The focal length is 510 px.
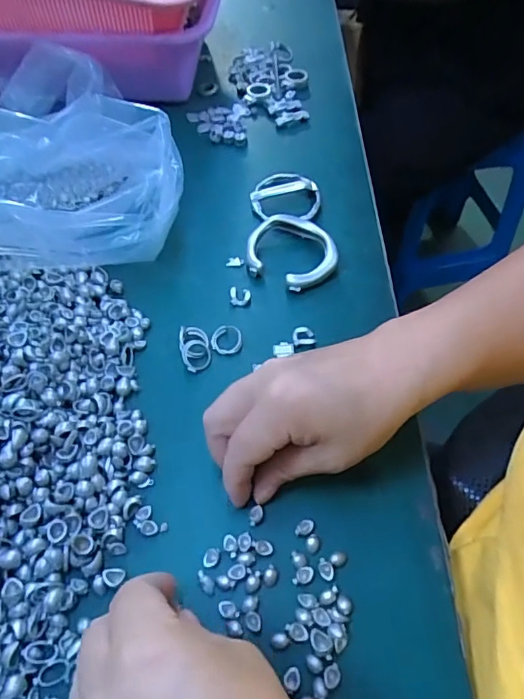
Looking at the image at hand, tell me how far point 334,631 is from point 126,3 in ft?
1.634

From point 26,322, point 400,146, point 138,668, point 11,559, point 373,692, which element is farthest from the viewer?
point 400,146

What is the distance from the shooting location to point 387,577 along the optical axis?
10.66 inches

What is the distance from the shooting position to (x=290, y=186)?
441 millimetres

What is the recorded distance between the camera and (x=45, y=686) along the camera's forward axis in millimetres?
244

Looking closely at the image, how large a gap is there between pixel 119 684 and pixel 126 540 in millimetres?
113

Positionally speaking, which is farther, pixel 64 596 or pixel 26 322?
pixel 26 322

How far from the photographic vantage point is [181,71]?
0.487 m

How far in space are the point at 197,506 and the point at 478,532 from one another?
0.547 feet

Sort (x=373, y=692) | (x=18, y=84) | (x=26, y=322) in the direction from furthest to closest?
(x=18, y=84) → (x=26, y=322) → (x=373, y=692)

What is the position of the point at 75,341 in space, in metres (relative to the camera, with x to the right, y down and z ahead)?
(-0.124, -0.006, 0.342)

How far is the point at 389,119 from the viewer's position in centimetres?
80.9

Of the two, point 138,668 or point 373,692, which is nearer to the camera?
point 138,668

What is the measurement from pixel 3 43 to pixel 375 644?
53.9cm

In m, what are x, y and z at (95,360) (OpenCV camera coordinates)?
(-0.112, 0.007, 0.342)

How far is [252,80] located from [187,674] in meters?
0.547

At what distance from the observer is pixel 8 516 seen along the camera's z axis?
0.909 feet

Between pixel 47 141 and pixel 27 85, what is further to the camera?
pixel 27 85

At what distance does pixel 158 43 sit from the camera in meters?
0.450

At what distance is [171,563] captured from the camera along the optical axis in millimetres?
275

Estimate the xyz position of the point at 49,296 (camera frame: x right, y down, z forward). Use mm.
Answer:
(-149, -37, 358)

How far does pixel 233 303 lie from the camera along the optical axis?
38.3 cm

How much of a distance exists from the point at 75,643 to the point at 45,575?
3.8cm
